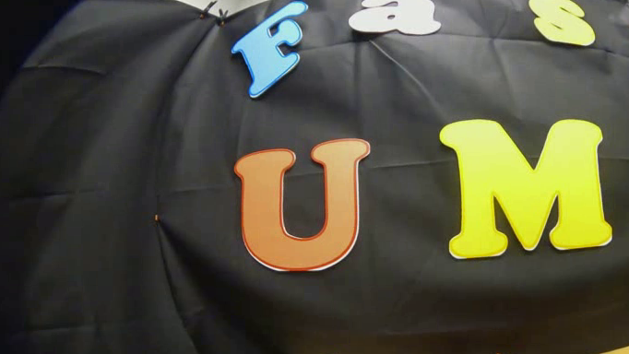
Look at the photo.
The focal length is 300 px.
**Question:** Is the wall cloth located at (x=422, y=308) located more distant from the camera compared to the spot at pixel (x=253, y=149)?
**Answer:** nope

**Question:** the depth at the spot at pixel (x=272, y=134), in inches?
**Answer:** about 27.3 inches

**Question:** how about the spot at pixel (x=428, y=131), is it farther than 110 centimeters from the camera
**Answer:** nope

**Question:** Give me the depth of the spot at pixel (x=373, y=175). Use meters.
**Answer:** about 0.582 meters

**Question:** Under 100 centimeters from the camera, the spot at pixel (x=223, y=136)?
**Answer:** yep

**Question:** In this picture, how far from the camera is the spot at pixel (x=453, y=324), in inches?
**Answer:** about 18.0 inches

